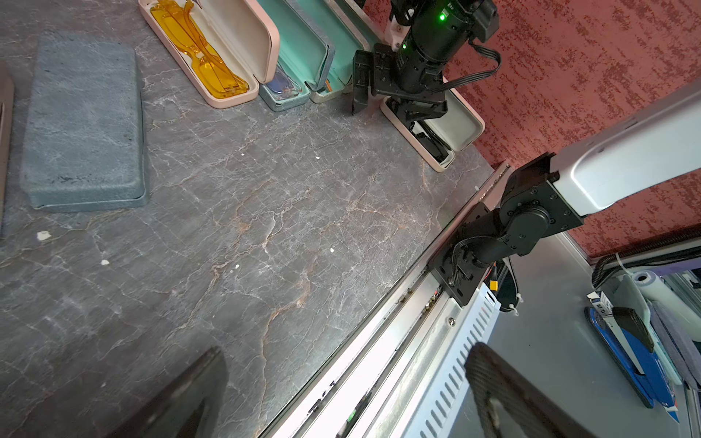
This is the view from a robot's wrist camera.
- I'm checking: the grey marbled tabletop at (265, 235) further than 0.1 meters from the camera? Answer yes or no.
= yes
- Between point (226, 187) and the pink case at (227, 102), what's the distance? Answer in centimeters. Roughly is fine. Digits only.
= 11
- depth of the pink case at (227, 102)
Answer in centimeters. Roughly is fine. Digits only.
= 30
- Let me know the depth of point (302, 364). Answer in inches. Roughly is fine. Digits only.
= 9
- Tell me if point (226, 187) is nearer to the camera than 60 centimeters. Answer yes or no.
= yes
